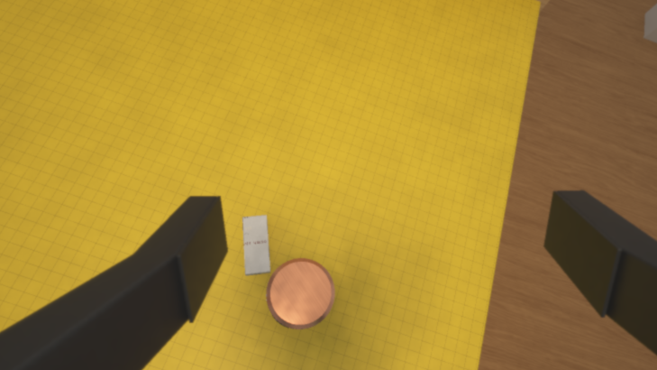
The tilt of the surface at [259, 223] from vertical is 90°.
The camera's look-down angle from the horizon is 71°.
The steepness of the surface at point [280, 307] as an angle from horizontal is 0°.
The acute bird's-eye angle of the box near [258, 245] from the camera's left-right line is 83°.
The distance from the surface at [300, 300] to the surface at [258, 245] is 14 cm.
